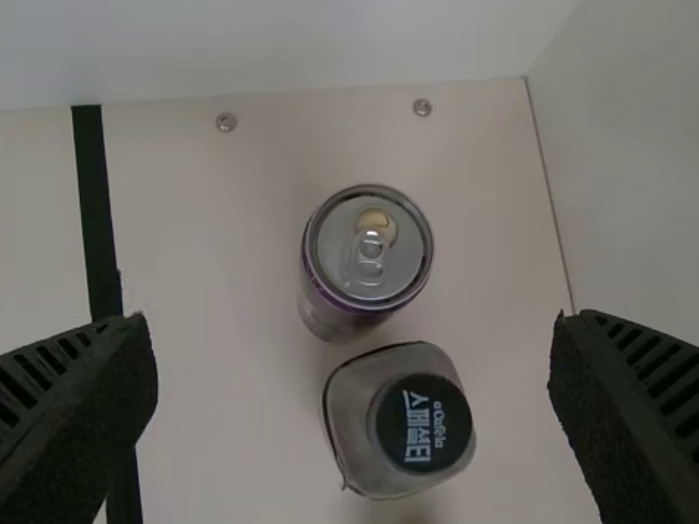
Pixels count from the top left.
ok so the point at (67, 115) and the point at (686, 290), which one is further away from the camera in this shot the point at (67, 115)
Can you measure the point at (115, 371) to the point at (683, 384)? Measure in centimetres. 9.1 cm
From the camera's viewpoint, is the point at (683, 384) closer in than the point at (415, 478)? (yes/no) yes
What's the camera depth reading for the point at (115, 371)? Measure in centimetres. 10.0 cm
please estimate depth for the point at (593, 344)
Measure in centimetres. 9.6 cm
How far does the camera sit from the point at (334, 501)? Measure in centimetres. 36.3 cm
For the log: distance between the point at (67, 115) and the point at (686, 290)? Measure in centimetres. 39.7 cm
